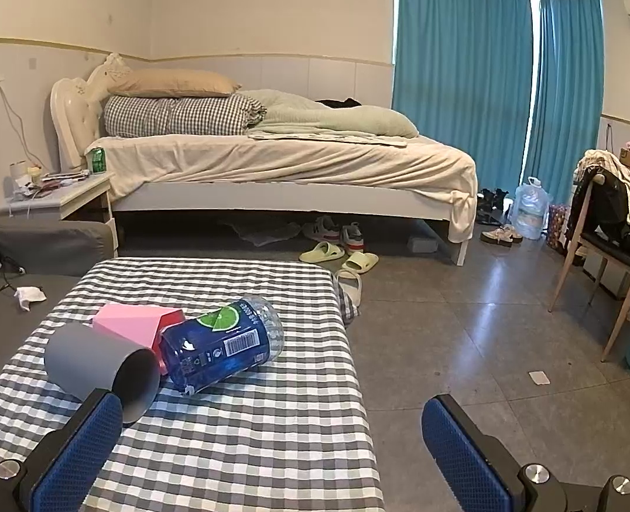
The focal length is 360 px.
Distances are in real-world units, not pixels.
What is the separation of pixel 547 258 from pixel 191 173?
94.88 inches

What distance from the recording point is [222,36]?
264.0 centimetres

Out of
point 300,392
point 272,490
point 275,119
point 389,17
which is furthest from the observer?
point 389,17

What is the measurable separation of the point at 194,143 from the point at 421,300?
1.26 meters

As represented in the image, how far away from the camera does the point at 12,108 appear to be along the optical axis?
41.27 inches

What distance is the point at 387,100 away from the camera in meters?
3.03

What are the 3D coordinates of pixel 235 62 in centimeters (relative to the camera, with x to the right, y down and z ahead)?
(-63.9, -168.5, 274.9)

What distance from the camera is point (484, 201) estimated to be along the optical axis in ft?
10.50

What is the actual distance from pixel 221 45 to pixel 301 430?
125.80 inches

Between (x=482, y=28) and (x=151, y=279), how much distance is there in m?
3.80

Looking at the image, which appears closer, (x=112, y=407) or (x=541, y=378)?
(x=112, y=407)

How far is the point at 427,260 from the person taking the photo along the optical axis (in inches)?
76.30

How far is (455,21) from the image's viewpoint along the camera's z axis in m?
2.75

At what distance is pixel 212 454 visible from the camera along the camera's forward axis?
9.94 inches

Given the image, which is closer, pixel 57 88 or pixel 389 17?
pixel 57 88

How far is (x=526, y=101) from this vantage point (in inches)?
122.27

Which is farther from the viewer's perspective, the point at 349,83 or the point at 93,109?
the point at 349,83

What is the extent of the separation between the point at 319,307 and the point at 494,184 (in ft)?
11.88

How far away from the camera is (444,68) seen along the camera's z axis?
2946mm

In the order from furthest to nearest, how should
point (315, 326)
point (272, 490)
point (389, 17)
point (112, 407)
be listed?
point (389, 17)
point (315, 326)
point (272, 490)
point (112, 407)

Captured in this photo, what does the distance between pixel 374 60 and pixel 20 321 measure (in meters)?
3.20

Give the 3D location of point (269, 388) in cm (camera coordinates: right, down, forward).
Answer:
(-4.3, 12.8, 33.2)

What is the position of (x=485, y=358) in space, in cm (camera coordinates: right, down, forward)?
(64.0, 36.2, 119.5)
